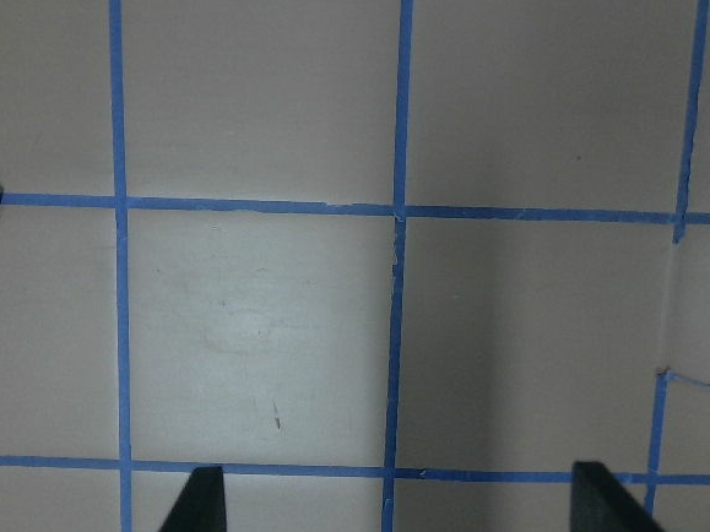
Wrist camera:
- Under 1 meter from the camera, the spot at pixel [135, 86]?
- yes
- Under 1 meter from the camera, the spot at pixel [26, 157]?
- yes
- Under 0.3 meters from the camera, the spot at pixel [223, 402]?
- no
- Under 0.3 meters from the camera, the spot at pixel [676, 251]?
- no
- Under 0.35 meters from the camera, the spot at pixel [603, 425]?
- no
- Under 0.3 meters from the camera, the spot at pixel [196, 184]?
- no
